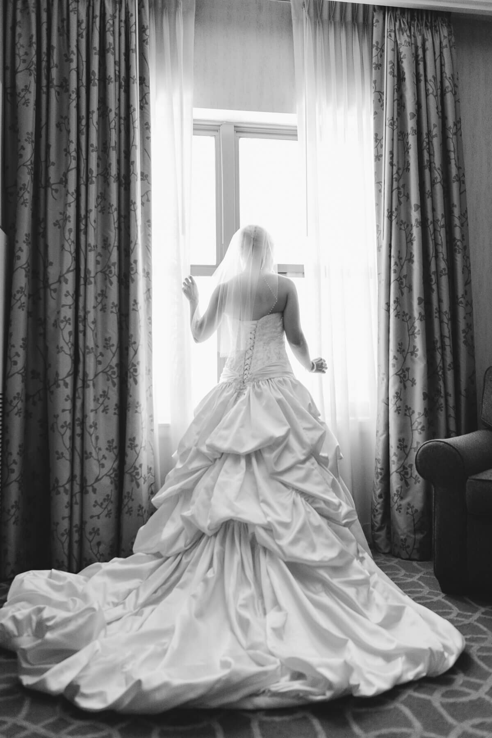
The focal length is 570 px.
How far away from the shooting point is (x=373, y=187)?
10.7ft

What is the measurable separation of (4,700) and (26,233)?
77.0 inches

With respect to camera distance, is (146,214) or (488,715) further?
(146,214)

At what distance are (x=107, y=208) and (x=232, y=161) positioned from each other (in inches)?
35.5

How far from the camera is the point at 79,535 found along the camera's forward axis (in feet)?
8.95

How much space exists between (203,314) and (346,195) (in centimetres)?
125

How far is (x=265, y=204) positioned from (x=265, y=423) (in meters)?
1.66

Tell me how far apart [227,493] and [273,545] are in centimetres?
25

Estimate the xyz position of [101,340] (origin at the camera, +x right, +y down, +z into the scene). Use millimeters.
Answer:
(-710, -142, 2814)

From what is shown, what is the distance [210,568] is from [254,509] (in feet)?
0.81

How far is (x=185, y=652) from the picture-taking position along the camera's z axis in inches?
64.3

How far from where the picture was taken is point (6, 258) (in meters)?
2.73

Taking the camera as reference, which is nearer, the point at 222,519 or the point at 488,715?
the point at 488,715

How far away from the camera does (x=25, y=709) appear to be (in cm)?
156

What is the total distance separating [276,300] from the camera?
240 centimetres

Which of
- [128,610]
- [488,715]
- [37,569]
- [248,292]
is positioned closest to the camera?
[488,715]

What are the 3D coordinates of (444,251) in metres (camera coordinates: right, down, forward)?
(1.09, -0.65, 3.15)

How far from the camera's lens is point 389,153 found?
3.12 m

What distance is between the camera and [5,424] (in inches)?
106

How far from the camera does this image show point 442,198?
317 cm

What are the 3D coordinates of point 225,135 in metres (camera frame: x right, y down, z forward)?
(-0.12, -1.37, 3.36)

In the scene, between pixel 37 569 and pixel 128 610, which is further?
pixel 37 569

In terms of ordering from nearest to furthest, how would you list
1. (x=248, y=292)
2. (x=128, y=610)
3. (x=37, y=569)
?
(x=128, y=610), (x=248, y=292), (x=37, y=569)
